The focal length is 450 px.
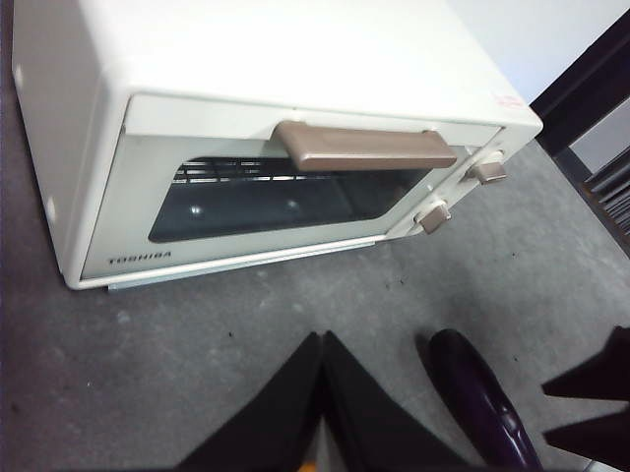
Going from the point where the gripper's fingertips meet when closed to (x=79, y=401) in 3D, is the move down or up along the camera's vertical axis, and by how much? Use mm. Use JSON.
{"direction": "down", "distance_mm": 75}

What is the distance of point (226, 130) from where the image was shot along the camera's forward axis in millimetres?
223

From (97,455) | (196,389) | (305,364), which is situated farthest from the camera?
(196,389)

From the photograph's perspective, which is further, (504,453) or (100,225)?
(504,453)

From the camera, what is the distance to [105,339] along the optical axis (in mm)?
314

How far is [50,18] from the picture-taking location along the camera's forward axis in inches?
9.48

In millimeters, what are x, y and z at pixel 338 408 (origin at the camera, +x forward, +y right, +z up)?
(84, 3, -32)

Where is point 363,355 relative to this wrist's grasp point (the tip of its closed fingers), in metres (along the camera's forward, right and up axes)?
(0.296, 0.038, -0.082)

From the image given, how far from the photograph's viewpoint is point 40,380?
282 mm

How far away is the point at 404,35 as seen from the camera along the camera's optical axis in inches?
13.46

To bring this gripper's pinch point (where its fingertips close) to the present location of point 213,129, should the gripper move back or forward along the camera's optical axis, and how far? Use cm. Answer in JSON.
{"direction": "forward", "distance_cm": 9.4}

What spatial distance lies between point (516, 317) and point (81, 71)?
547 millimetres

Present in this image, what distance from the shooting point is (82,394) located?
28.8 centimetres

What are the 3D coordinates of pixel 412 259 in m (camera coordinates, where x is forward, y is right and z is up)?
(0.540, 0.109, -0.027)

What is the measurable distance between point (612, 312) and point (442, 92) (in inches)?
23.28

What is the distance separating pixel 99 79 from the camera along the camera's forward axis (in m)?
0.19

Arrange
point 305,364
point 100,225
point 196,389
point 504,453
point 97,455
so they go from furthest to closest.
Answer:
point 504,453 > point 196,389 > point 97,455 > point 100,225 > point 305,364

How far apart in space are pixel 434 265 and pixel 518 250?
201 millimetres

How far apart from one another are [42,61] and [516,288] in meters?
0.58

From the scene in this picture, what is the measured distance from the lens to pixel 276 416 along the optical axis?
0.261 ft

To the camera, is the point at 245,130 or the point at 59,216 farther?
the point at 59,216

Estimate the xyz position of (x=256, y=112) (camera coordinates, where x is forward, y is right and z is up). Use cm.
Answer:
(22.1, -3.3, 6.1)

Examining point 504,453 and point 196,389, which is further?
point 504,453

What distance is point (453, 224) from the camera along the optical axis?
630 millimetres

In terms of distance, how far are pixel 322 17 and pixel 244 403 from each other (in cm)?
27.7

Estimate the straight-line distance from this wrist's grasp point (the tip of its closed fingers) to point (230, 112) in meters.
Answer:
0.13

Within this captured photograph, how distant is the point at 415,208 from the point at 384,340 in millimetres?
136
